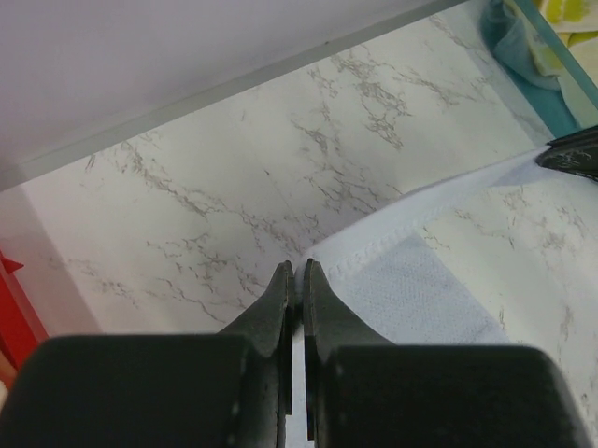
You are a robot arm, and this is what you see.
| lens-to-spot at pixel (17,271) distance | 291 mm. |
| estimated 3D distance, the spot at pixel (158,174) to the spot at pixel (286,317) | 290 mm. |
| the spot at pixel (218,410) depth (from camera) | 31 mm. |
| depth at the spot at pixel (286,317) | 93 mm. |
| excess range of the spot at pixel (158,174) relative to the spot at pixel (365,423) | 311 mm. |
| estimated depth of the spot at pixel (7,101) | 251 mm. |
